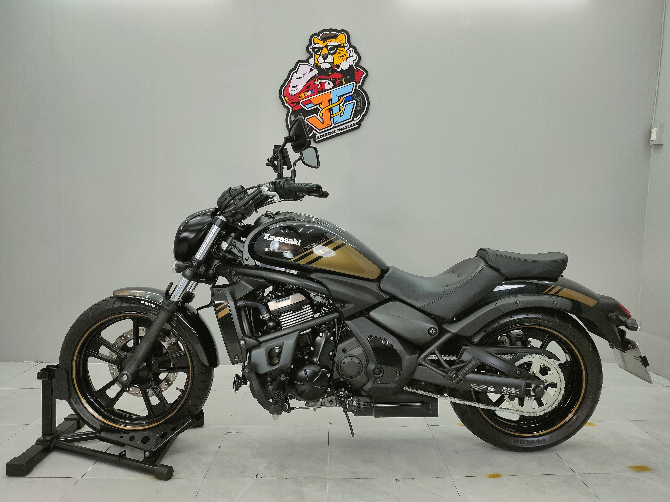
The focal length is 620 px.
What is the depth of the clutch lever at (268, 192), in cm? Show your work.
Opposite edges: (262, 185), (276, 202)
Real span ≈ 7.6 cm
Span in pixels = √((276 − 262)² + (202 − 185)²) = 22 px
Distance = focal length × real span ÷ span in pixels = 620 × 7.6 ÷ 22 = 214.2 cm
